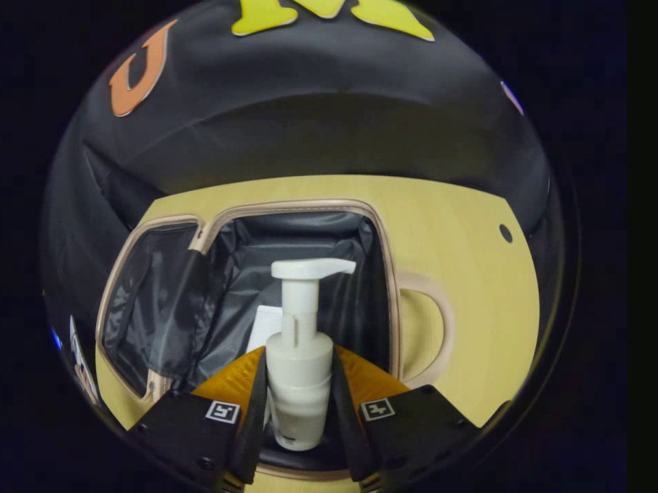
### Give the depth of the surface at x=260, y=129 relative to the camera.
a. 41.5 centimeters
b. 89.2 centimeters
a

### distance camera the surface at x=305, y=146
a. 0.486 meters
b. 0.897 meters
a

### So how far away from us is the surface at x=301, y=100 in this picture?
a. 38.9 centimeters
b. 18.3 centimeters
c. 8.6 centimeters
a

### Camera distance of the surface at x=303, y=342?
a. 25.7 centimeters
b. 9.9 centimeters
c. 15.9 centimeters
b

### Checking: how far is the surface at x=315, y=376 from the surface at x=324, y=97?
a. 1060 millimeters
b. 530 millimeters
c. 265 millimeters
b

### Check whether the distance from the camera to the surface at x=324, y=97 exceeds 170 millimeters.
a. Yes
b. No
a

